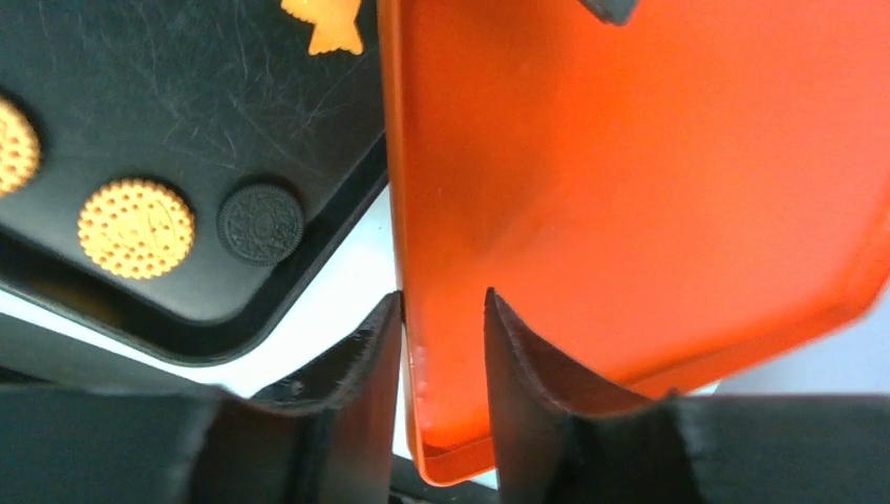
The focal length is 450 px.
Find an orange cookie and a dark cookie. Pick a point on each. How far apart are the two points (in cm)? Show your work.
Orange cookie: at (136, 227), depth ≈ 21.9 cm
Dark cookie: at (261, 223), depth ≈ 24.4 cm
Gap in the image plane ≈ 5.2 cm
Depth gap = 24.4 - 21.9 = 2.5 cm
Total distance = sqrt(gap in the image plane^2 + depth gap^2) = sqrt(5.2^2 + 2.5^2) = 5.8 cm
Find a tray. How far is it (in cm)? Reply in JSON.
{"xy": [210, 117], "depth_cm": 23.2}
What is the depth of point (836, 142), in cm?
23.3
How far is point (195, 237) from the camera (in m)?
0.241
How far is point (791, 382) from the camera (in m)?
0.528
